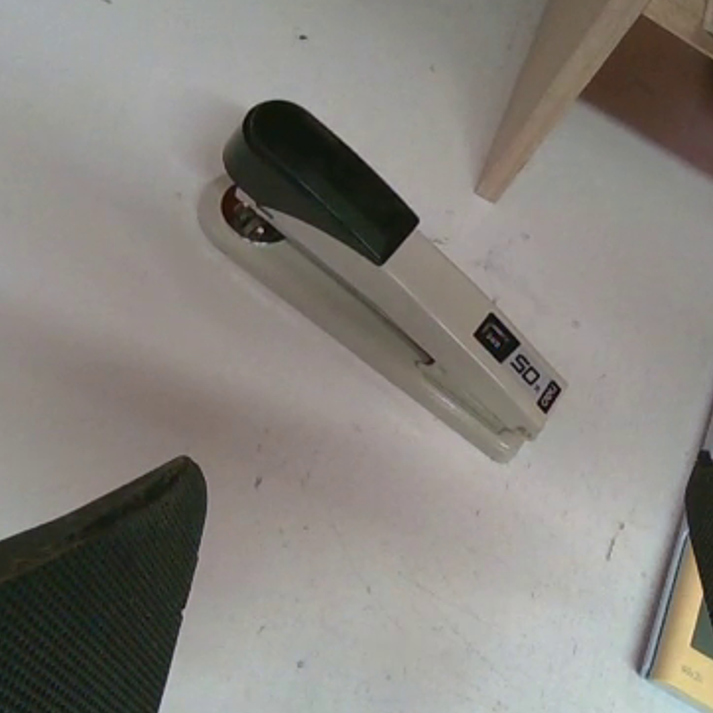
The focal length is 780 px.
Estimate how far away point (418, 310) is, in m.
0.26
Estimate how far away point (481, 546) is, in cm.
28.3
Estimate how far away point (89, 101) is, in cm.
28.8
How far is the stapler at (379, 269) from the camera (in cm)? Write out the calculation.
Actual size ≈ 14.0 cm
Edges: (226, 152), (554, 403)
Size in pixels = sqrt((554 - 226)^2 + (403 - 152)^2) = 413 px
Distance from the camera = focal length * actual size / size in pixels = 780 * 14.0 / 413 = 26.4 cm
